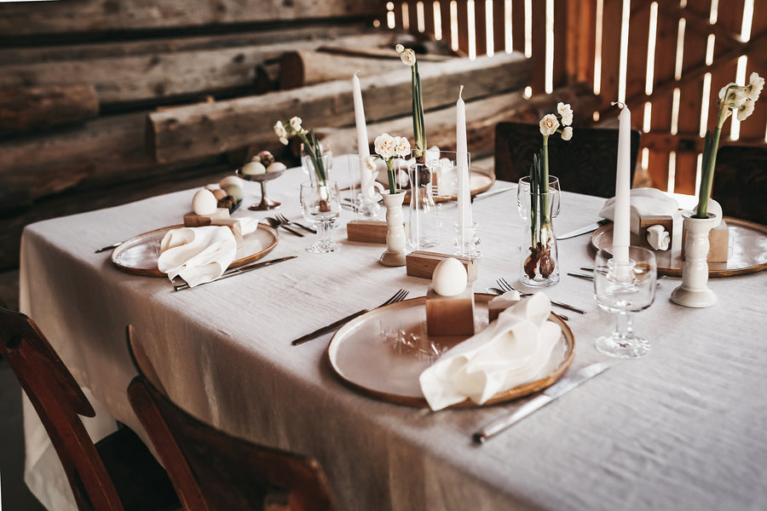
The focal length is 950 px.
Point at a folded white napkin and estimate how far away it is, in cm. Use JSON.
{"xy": [494, 357], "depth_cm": 105.0}
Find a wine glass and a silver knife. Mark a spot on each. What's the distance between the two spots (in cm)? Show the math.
Wine glass: at (625, 298), depth: about 112.4 cm
Silver knife: at (539, 401), depth: about 102.3 cm
Difference across the image: about 15.9 cm
Depth difference = 112.4 - 102.3 = 10.1 cm
Straight-line distance = sqrt(difference across the image^2 + depth difference^2) = sqrt(15.9^2 + 10.1^2) = 18.8 cm
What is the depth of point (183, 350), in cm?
135.0
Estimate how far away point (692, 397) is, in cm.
102.3
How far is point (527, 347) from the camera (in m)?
1.058
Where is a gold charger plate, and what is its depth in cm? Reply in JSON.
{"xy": [404, 370], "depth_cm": 110.7}
